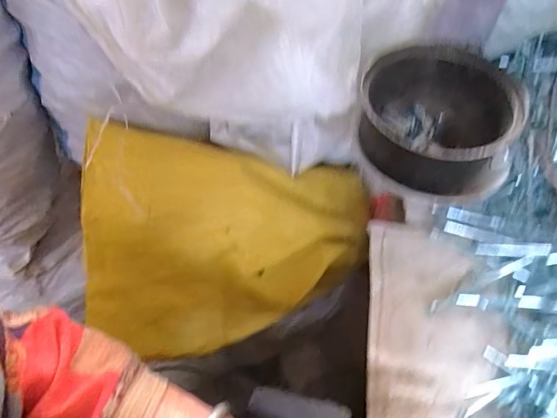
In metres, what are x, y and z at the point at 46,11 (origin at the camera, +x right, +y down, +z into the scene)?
(-0.243, -0.207, 0.448)

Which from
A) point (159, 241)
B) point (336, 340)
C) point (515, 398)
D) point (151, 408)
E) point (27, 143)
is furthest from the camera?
point (336, 340)

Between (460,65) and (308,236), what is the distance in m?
0.289

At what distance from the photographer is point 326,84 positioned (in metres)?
0.505

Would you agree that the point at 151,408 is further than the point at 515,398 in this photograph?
No

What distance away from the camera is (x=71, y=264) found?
673 millimetres

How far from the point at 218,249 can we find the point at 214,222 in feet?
0.112

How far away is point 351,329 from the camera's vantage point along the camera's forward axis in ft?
2.392

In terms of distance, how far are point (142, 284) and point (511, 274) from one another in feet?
1.371

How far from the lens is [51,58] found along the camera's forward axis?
488 millimetres

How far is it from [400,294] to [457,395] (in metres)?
0.110

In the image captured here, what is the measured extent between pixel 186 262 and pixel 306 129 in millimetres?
229

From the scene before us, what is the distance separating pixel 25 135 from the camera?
564 mm

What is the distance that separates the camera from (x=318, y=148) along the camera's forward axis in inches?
23.57

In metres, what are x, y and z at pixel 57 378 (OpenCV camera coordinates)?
(-0.149, 0.114, 0.288)

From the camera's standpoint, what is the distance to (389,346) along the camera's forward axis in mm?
419

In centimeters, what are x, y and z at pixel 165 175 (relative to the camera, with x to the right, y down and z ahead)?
(-12.9, -3.9, 48.5)

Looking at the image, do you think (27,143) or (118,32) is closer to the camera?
(118,32)

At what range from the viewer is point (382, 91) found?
21.90 inches

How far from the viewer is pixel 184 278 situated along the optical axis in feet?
1.681

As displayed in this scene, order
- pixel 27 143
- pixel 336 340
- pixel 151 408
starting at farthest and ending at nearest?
pixel 336 340 > pixel 27 143 > pixel 151 408

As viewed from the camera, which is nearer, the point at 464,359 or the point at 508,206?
the point at 464,359

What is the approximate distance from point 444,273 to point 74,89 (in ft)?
1.555
